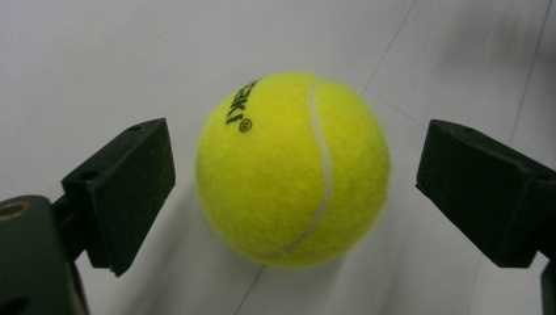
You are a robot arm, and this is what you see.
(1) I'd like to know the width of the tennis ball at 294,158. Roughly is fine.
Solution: 0.06 m
